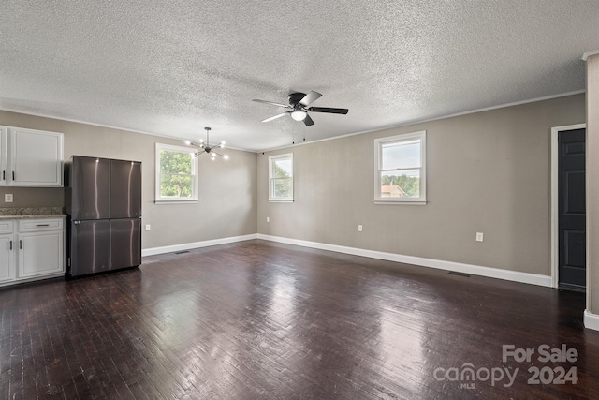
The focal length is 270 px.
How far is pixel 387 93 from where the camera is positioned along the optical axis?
3.48m

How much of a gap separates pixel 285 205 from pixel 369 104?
3.85m

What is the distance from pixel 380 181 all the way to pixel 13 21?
513 cm

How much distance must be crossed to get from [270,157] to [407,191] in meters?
3.97

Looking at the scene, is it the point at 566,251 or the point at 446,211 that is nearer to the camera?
the point at 566,251

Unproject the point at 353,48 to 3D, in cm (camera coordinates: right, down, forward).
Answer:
(49, -137, 242)

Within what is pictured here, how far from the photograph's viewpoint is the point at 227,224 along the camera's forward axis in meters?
7.16

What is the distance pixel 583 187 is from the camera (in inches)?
133

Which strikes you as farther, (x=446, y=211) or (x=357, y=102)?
(x=446, y=211)

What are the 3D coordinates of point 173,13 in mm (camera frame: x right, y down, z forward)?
(-927, -1372, 1974)

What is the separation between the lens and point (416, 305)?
10.00 feet

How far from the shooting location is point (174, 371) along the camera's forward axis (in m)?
1.91

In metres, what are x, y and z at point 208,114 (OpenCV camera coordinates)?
(-1.49, -1.39, 4.38)

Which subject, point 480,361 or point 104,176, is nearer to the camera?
point 480,361

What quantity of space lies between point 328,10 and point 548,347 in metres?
3.18

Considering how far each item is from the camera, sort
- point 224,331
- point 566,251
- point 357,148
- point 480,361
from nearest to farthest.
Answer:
point 480,361, point 224,331, point 566,251, point 357,148

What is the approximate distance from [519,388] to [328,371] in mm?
1246

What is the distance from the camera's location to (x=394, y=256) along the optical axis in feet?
16.8

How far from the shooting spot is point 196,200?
21.1ft

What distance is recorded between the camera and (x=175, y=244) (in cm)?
605

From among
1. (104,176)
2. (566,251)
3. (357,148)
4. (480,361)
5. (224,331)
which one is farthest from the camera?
(357,148)

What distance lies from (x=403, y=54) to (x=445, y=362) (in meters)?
2.65

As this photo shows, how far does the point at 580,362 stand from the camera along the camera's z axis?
201 cm
